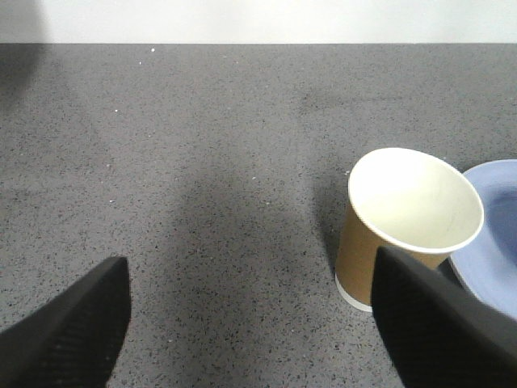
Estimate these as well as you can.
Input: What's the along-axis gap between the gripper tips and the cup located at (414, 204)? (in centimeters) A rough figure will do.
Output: 18 cm
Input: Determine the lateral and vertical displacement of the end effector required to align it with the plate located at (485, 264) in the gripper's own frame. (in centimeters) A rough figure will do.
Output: right 22 cm; down 14 cm
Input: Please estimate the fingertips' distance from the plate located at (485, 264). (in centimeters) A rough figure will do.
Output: 34 cm
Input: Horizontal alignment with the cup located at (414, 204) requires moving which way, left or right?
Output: right
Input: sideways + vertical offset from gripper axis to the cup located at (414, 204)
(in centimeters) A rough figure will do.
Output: right 13 cm; down 7 cm
